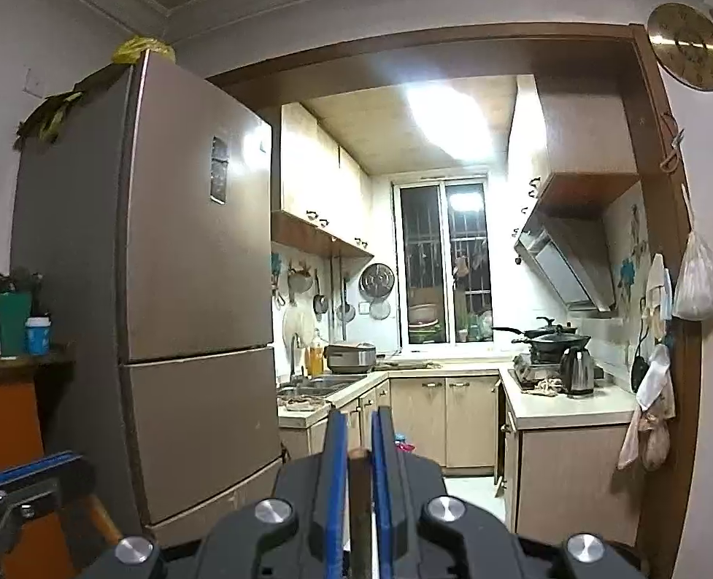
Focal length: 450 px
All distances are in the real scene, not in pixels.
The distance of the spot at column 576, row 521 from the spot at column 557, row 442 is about 0.35 m.
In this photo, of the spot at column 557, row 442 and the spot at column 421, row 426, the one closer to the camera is the spot at column 557, row 442.
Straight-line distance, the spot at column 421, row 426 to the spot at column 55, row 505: 3.07 m.
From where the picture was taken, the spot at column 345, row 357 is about 3.04 m away.
